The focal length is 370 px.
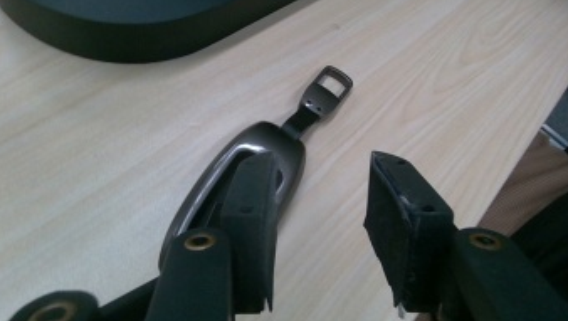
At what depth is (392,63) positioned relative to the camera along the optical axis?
249mm

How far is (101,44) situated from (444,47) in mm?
230

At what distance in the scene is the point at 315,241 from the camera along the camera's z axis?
180 millimetres

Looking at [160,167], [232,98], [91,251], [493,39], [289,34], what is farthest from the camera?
[493,39]

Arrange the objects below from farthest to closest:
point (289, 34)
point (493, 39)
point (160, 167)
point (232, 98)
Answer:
point (493, 39), point (289, 34), point (232, 98), point (160, 167)

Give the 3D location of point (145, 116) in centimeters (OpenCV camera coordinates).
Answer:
(-7.1, -2.3, 18.8)

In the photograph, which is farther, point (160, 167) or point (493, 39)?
point (493, 39)

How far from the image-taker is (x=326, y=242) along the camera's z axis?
7.14 inches

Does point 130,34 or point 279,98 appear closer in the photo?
point 130,34

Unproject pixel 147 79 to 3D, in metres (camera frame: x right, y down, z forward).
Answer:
(-0.074, -0.044, 0.198)

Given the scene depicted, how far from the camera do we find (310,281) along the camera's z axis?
0.171 metres

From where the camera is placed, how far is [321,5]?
0.258m

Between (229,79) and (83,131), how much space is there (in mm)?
81

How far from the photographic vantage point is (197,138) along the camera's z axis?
190mm

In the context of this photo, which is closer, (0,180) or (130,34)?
(0,180)

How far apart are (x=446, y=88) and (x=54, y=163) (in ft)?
0.781

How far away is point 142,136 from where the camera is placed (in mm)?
183

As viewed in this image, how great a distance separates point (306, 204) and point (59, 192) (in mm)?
115

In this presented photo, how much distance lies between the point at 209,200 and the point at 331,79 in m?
0.113

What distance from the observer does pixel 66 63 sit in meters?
0.191

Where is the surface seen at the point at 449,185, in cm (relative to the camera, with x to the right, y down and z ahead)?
(9.8, 1.5, 21.3)

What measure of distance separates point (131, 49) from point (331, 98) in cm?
11.1

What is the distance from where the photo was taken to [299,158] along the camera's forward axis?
18.0 cm
